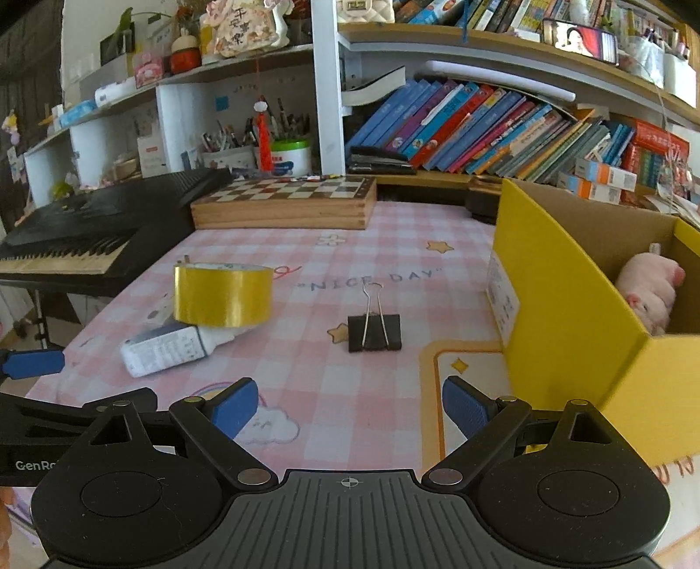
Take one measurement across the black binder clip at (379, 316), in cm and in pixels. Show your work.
Actual span ≈ 4.1 cm
Opposite edges: (347, 318), (400, 316)
Span in the image = √((400 - 347)² + (318 - 316)²) = 53 px
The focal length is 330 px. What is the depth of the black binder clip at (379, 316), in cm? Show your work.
Distance = focal length × actual span / span in the image = 330 × 4.1 / 53 = 25.5 cm
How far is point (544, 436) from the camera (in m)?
0.073
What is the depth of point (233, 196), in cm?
48.6
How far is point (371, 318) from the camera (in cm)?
25.5
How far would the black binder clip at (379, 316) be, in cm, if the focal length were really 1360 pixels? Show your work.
Distance = focal length × actual span / span in the image = 1360 × 4.1 / 53 = 105.2 cm
